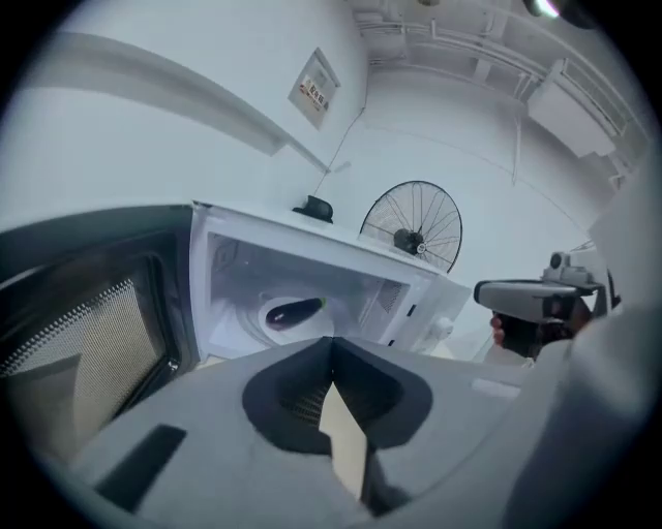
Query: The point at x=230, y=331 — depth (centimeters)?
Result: 23.2 cm
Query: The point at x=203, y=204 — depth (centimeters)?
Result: 13.4 cm
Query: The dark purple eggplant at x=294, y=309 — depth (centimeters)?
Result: 28.0 cm
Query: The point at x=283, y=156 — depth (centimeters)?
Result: 103.8 cm
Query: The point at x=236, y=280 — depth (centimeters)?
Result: 34.0 cm
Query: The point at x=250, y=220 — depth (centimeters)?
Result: 15.6 cm
